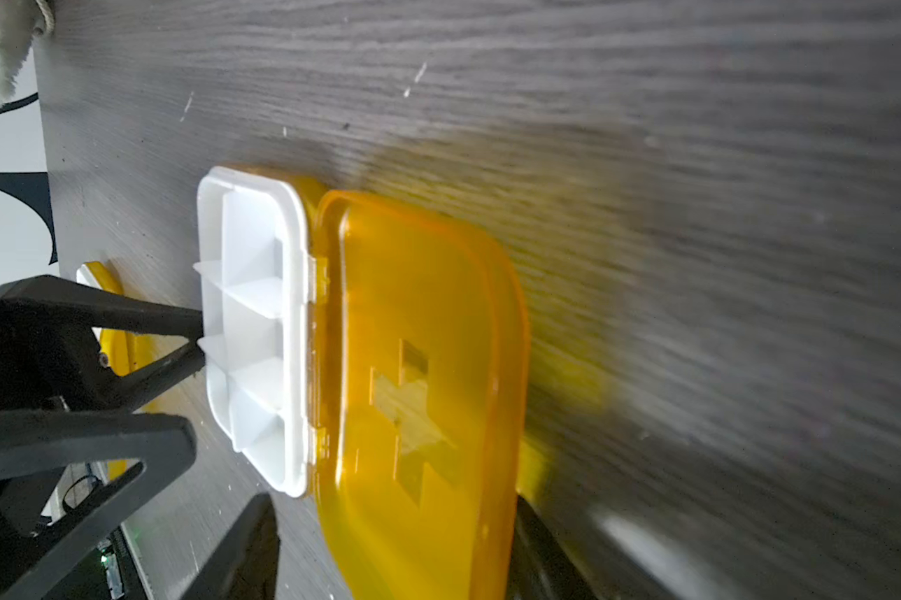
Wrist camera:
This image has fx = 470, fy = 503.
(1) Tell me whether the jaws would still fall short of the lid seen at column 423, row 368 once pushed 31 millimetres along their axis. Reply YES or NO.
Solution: NO
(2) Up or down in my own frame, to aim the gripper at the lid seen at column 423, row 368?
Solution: up
